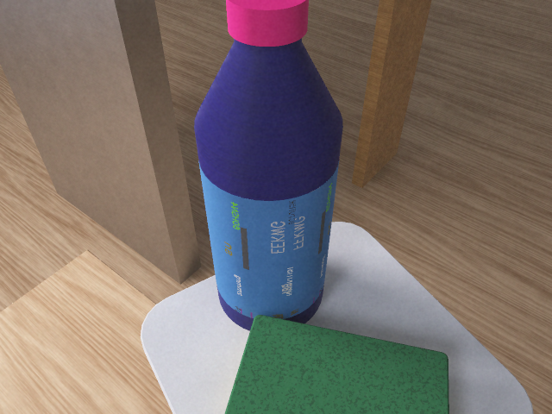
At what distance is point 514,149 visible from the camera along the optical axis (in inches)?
81.93

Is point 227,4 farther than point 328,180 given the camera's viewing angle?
No

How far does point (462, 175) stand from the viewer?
196.1 cm

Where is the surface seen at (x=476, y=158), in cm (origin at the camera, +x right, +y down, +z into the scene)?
(84.9, -20.6, 203.9)

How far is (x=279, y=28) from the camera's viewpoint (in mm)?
167

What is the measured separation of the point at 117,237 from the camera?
171.1 cm

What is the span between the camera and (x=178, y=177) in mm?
1317

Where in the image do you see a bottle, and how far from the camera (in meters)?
(268,166), 0.188 meters

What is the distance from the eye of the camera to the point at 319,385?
230mm

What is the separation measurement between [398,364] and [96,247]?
1.61 metres

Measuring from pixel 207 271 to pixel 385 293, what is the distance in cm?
136.2

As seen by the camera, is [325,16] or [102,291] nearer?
[102,291]

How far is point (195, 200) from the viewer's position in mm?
1856

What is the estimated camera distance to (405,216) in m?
1.80

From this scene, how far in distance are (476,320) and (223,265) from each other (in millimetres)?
1431

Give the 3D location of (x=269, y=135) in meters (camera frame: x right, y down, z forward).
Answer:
(-0.002, -0.027, 0.184)

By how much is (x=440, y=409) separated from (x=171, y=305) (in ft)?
0.52
